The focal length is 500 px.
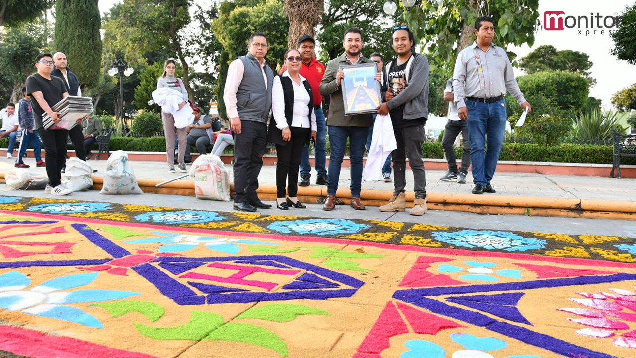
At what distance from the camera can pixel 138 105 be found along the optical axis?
135 ft

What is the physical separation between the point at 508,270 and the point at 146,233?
2533 mm

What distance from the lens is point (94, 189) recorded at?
6.58 meters

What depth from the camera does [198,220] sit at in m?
4.39

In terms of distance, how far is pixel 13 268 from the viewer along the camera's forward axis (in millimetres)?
2666

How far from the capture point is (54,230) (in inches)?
147

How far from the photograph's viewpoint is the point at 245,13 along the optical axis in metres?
25.6

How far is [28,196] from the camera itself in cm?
582

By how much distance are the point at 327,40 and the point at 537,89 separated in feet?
64.1

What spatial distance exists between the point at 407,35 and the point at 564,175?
5.95 meters

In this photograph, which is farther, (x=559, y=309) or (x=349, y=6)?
(x=349, y=6)

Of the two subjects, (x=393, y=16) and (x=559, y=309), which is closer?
(x=559, y=309)

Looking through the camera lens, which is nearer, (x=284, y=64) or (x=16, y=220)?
(x=16, y=220)

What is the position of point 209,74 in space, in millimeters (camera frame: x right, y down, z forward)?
(-7834, -7512, 35844)

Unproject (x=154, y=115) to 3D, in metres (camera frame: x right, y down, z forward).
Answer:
(-4.86, -1.90, 14.78)

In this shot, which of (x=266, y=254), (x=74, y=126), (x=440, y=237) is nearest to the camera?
(x=266, y=254)

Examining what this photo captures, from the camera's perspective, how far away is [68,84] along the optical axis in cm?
685

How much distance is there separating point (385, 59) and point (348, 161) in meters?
16.9

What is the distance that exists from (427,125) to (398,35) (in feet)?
62.3

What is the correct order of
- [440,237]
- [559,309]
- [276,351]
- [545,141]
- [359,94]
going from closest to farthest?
[276,351], [559,309], [440,237], [359,94], [545,141]

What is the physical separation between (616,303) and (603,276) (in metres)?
0.50

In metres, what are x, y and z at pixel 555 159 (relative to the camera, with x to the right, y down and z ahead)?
(4.72, -0.38, 9.86)

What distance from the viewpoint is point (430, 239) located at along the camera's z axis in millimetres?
3596
